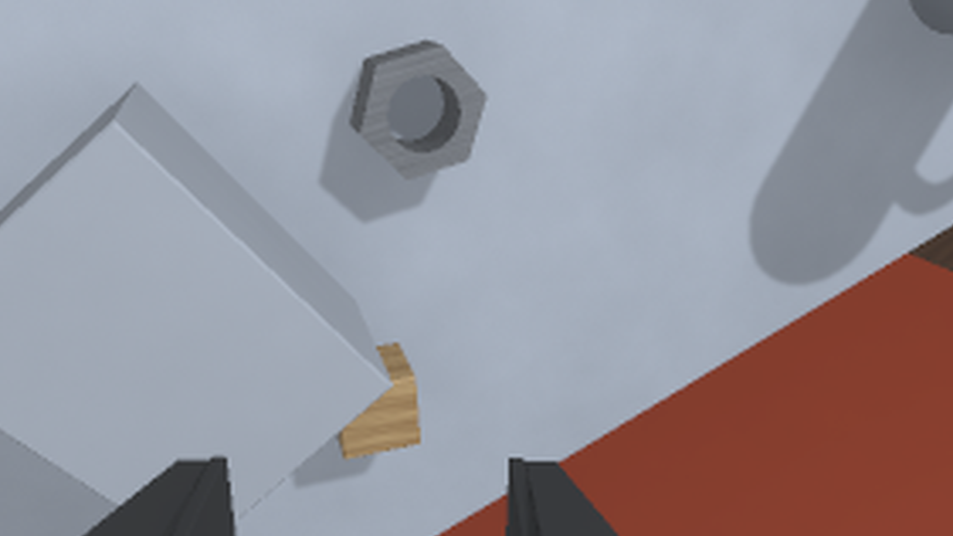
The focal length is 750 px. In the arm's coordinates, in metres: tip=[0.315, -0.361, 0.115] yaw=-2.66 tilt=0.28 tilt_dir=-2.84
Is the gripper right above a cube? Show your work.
Cube: pixel (384, 415)
Where the gripper would land: (272, 182)
Error right in the picture ≈ 0.032 m
Error up in the picture ≈ -0.082 m
Picture right, in the arm's axes = (cos(yaw), sin(yaw)) = (cos(-2.66), sin(-2.66)) = (-0.886, -0.463)
Picture up, in the arm's axes = (-sin(yaw), cos(yaw)) = (0.463, -0.886)
Move = error right × picture right + error up × picture up = 0.032 × (-0.886, -0.463) + (-0.082) × (0.463, -0.886) = (-0.066, 0.058) m
Goal = tip + move = (0.315, -0.361) + (-0.066, 0.058) = (0.249, -0.303) m
Length of the move = √((-0.066)² + 0.058²) = 0.088 m
Lined up (within 0.02 m)? 0.088 ≥ 0.02, so no
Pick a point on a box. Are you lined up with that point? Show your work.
Box: pixel (144, 320)
Where the gripper would land: (272, 182)
Error right in the picture ≈ -0.040 m
Error up in the picture ≈ -0.016 m
Picture right, in the arm's axes = (cos(yaw), sin(yaw)) = (cos(-2.66), sin(-2.66)) = (-0.886, -0.463)
Picture up, in the arm's axes = (-sin(yaw), cos(yaw)) = (0.463, -0.886)
Move = error right × picture right + error up × picture up = -0.040 × (-0.886, -0.463) + (-0.016) × (0.463, -0.886) = (0.028, 0.033) m
Goal = tip + move = (0.315, -0.361) + (0.028, 0.033) = (0.343, -0.328) m
Length of the move = √(0.028² + 0.033²) = 0.043 m
Lined up (within 0.02 m)? 0.043 ≥ 0.02, so no
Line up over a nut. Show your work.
Nut: pixel (442, 134)
Where the gripper would land: (272, 182)
Error right in the picture ≈ 0.058 m
Error up in the picture ≈ 0.016 m
Picture right, in the arm's axes = (cos(yaw), sin(yaw)) = (cos(-2.66), sin(-2.66)) = (-0.886, -0.463)
Picture up, in the arm's axes = (-sin(yaw), cos(yaw)) = (0.463, -0.886)
Move = error right × picture right + error up × picture up = 0.058 × (-0.886, -0.463) + 0.016 × (0.463, -0.886) = (-0.044, -0.041) m
Goal = tip + move = (0.315, -0.361) + (-0.044, -0.041) = (0.271, -0.402) m
Length of the move = √((-0.044)² + (-0.041)²) = 0.060 m
Lined up to begin with (within 0.02 m)? 0.060 ≥ 0.02, so no
